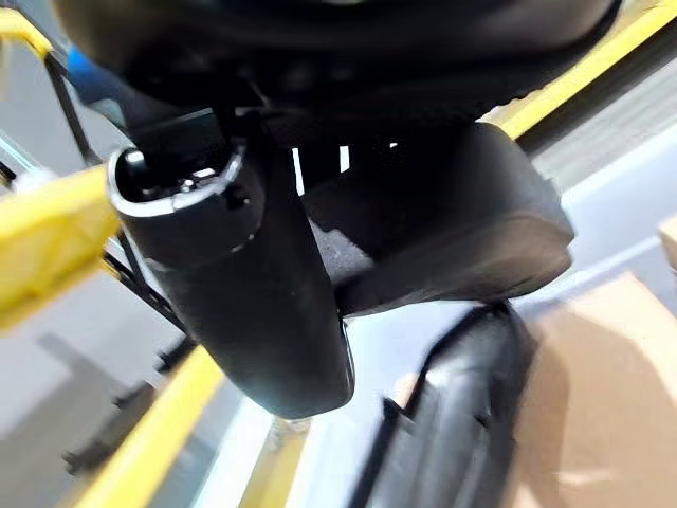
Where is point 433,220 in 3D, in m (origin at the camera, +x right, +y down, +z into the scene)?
(0.024, -0.011, 0.083)

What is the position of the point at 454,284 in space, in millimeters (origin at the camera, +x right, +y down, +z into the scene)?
(33, 6, 92)

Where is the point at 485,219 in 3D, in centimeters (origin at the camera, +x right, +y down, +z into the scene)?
(3.7, -1.1, 8.1)

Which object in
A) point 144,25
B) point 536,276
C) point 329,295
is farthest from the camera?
point 536,276

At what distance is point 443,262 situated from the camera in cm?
8.3

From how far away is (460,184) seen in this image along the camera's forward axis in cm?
8.5

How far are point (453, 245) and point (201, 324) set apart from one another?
6.2 centimetres

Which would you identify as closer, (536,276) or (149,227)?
(149,227)

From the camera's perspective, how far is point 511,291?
0.148 metres

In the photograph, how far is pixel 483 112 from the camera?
0.065 m

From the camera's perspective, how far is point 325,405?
0.254ft

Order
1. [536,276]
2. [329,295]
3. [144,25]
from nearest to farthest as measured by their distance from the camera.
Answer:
[144,25] → [329,295] → [536,276]

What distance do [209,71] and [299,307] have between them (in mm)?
42

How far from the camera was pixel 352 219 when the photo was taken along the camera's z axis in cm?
9.2

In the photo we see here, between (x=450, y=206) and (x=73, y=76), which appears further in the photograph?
(x=450, y=206)

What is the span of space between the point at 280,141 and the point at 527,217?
6.8 centimetres

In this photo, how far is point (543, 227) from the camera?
0.094 m

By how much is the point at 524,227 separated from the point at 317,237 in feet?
0.187

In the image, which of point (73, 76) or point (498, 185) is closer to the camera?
point (73, 76)

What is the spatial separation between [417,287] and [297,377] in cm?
3.7

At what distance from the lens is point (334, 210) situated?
0.096m

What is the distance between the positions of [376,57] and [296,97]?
14 mm

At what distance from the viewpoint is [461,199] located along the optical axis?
0.084 metres
